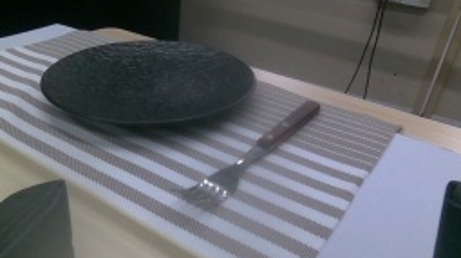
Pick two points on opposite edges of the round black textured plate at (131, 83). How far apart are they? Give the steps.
True size ≈ 19.9 cm
Opposite edges: (42, 82), (254, 82)
Size in pixels = 254 - 42 = 212 px
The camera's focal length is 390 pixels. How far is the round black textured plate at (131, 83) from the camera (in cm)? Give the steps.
Depth = focal length × true size / size in pixels = 390 × 19.9 / 212 = 36.6 cm
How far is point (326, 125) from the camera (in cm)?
36.6
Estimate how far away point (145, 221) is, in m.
0.251
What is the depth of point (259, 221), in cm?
25.6
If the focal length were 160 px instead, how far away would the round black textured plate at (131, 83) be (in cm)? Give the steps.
Depth = focal length × true size / size in pixels = 160 × 19.9 / 212 = 15.0 cm
